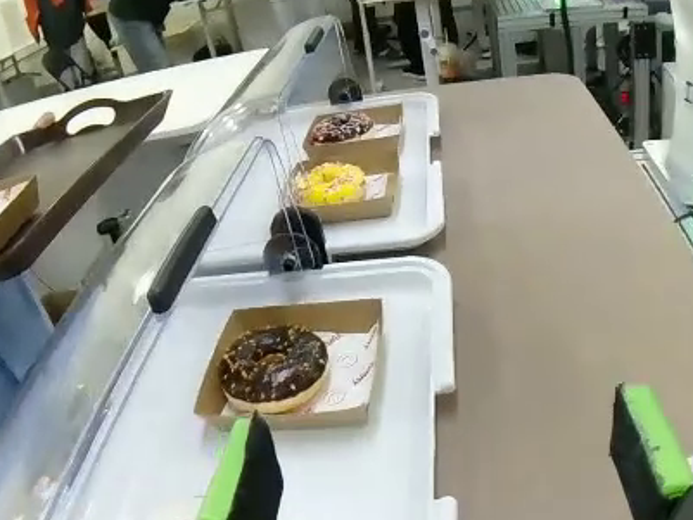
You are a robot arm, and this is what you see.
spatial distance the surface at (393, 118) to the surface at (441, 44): 192.9 centimetres
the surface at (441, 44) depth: 269.8 centimetres
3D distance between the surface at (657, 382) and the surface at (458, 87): 74.0 centimetres
